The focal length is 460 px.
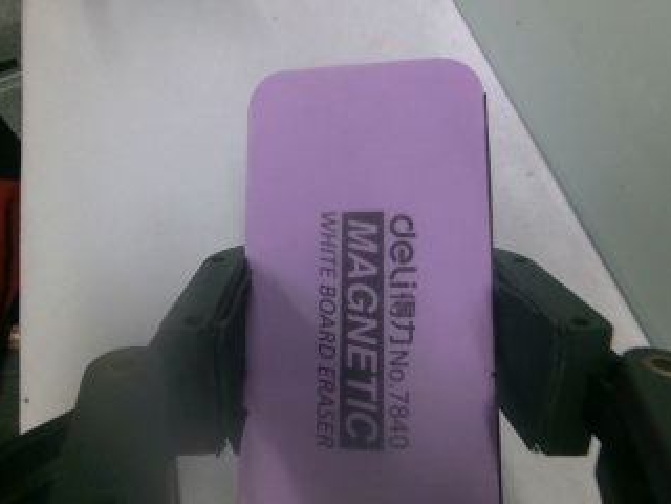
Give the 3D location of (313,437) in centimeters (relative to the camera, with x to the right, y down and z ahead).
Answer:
(-0.4, 3.1, 7.7)

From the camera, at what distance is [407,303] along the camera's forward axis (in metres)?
0.078

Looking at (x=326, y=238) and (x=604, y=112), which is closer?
(x=326, y=238)

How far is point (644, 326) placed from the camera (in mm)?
132

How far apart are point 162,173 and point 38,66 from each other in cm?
9.1

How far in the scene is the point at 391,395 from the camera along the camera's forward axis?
0.076 metres

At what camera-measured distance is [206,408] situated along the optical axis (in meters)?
0.068

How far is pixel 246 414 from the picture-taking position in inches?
3.13

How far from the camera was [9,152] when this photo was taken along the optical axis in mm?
420

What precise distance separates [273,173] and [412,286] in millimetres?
33

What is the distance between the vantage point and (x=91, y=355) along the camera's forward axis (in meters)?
0.147

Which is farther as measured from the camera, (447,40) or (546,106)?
(447,40)

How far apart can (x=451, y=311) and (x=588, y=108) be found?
0.100m

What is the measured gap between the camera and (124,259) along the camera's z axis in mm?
158

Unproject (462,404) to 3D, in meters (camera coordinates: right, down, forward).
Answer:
(0.021, 0.025, 0.074)

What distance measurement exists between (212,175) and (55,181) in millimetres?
65

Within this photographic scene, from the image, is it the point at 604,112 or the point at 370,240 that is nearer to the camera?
the point at 370,240

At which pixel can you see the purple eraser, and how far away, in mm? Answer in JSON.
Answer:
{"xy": [365, 284], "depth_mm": 79}
